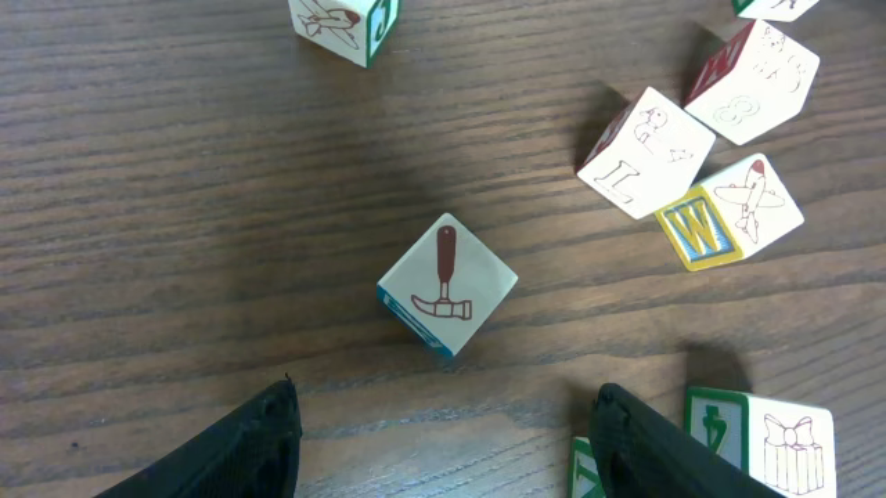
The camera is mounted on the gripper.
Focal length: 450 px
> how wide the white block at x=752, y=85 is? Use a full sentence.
The estimated width of the white block at x=752, y=85 is 4.2 centimetres.
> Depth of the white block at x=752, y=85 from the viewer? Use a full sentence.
The range from the camera to the white block at x=752, y=85 is 17.1 centimetres.
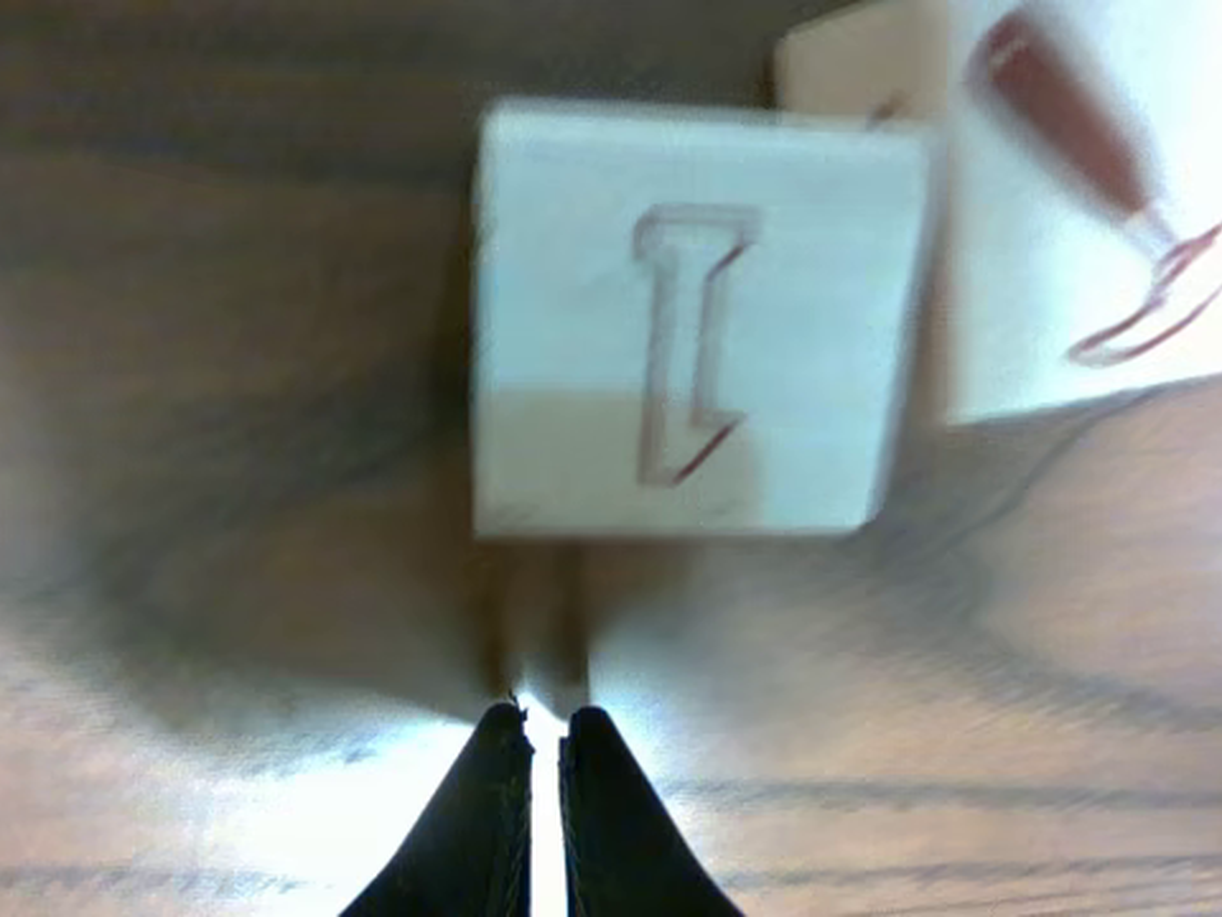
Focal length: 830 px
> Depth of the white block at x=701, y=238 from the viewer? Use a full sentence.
The range from the camera to the white block at x=701, y=238 is 5.4 centimetres.
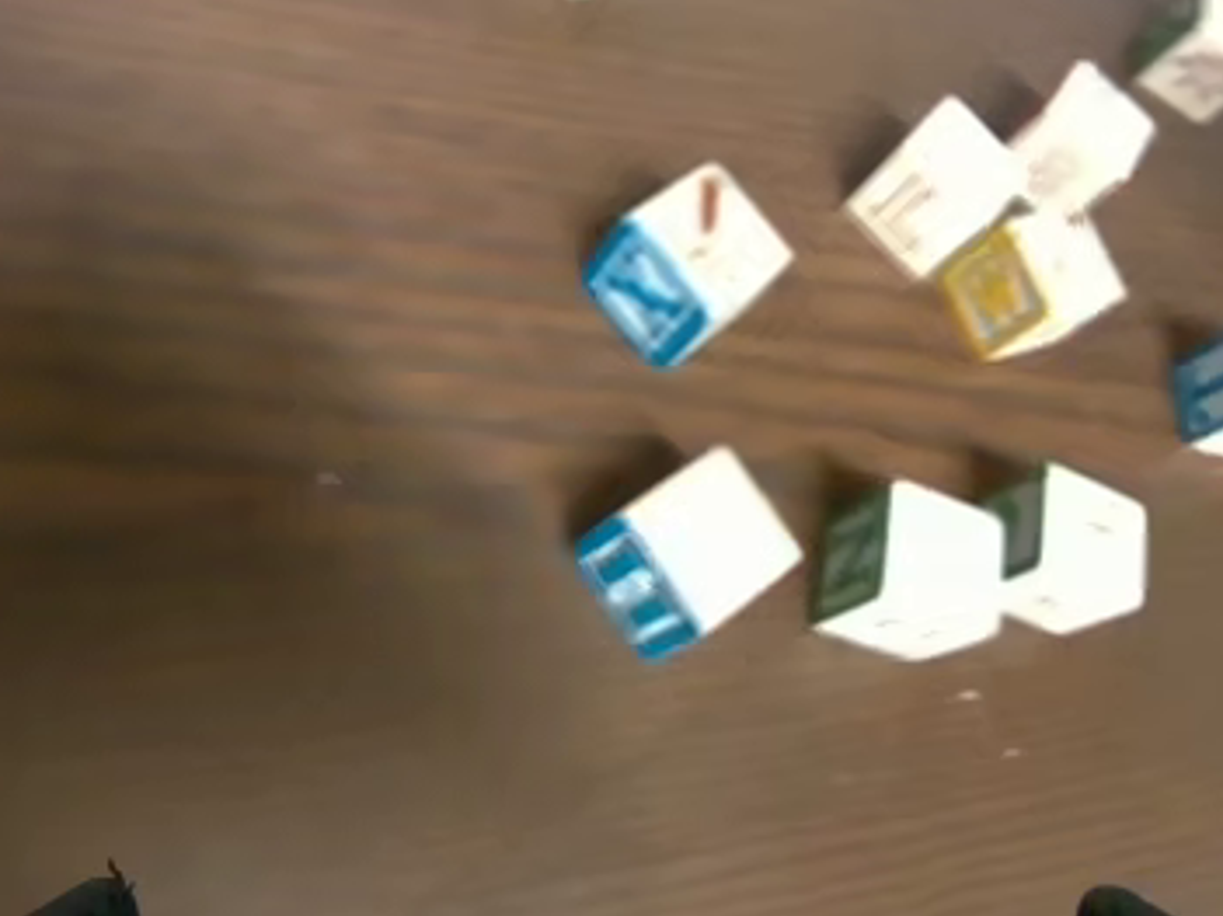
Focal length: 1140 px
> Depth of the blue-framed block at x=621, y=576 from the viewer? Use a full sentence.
The range from the camera to the blue-framed block at x=621, y=576 is 24.0 centimetres.
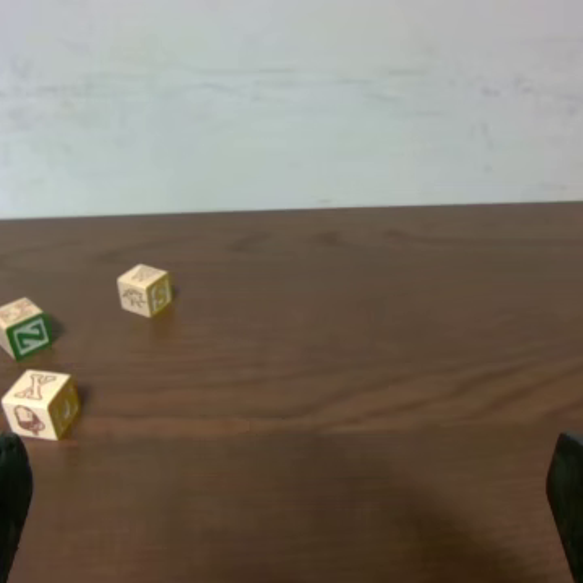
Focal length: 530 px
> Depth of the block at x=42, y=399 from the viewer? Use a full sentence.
The range from the camera to the block at x=42, y=399 is 30.7 centimetres.
